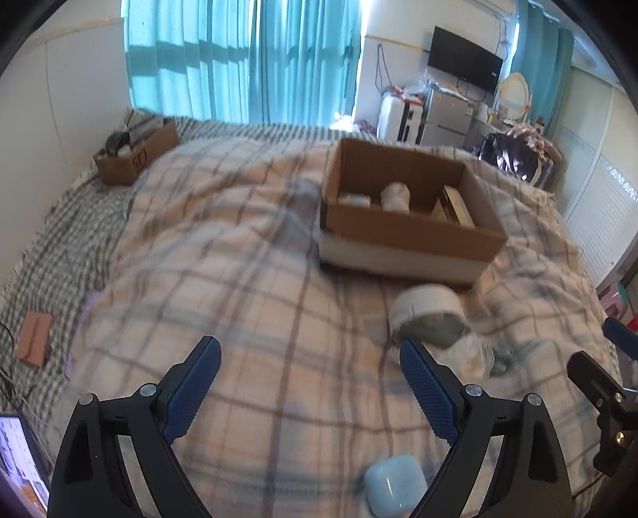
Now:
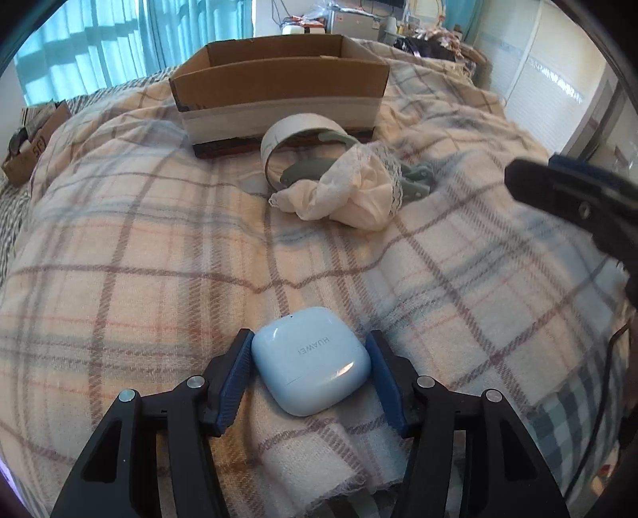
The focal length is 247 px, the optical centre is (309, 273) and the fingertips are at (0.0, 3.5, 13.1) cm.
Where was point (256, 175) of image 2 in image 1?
[378, 321]
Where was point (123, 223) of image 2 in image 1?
[282, 367]
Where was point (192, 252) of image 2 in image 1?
[337, 404]
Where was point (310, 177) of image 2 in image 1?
[425, 343]
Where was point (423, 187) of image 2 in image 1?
[501, 367]
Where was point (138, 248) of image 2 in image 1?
[297, 398]
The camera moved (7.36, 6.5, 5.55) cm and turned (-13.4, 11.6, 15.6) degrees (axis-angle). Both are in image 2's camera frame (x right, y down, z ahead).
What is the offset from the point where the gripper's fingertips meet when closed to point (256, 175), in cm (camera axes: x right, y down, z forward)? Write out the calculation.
In image 1: (378, 321)
Lens distortion: too large to triangulate
Estimated depth ≈ 21.3 cm
Right of the camera ≈ -5.0 cm
Down from the camera ≈ -9.1 cm
From the fingertips = (right, down, depth) − fingertips = (-5.0, -9.1, 21.3) − (0.0, 3.5, 13.1) = (-5.0, -12.6, 8.2) cm
If I closed now, would that point be between the fingertips? no
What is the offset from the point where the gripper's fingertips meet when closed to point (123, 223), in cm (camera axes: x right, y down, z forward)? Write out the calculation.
In image 1: (282, 367)
Lens distortion: too large to triangulate
Estimated depth ≈ 11.7 cm
Right of the camera ≈ -11.5 cm
Down from the camera ≈ -3.1 cm
From the fingertips = (right, down, depth) − fingertips = (-11.5, -3.1, 11.7) − (0.0, 3.5, 13.1) = (-11.5, -6.6, -1.4) cm
If I closed now, would that point be between the fingertips? no
